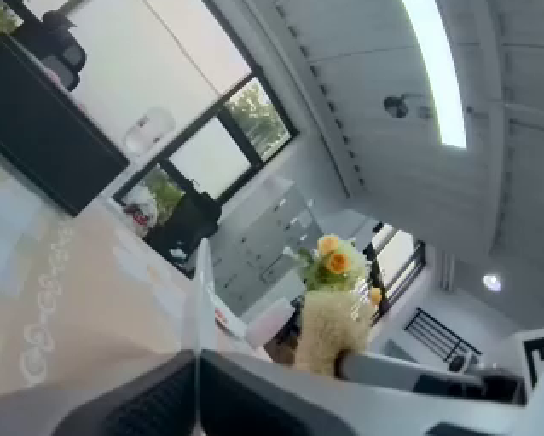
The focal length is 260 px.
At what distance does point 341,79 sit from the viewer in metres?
2.491

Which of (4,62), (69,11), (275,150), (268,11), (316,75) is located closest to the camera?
(4,62)

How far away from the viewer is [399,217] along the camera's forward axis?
3.382m

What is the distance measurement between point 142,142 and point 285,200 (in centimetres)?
143.9

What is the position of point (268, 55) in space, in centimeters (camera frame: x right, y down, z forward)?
(3.6, -168.1, 247.0)

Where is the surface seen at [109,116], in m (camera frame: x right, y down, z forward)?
(-1.474, -0.995, 2.015)

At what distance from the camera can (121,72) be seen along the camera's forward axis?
195.3cm

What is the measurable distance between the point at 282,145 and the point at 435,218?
1.984 meters

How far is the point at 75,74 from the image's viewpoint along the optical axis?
4.214ft

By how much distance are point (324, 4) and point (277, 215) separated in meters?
1.973

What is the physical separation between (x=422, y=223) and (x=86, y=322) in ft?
11.861

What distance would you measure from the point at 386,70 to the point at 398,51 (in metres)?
0.221

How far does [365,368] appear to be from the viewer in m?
0.167

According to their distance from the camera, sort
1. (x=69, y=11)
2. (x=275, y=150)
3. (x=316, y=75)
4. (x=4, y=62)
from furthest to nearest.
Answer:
(x=275, y=150) → (x=316, y=75) → (x=69, y=11) → (x=4, y=62)

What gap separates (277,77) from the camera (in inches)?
105.13

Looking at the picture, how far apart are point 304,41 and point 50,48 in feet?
7.454

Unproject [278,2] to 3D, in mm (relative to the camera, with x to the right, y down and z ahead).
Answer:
(186, -2094, 2159)

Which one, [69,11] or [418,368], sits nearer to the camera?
[418,368]

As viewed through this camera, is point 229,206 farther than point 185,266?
Yes

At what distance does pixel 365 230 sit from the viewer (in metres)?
3.726

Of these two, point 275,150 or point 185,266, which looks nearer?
point 185,266

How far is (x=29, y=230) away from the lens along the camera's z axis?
146 mm

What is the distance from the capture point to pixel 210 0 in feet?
7.136
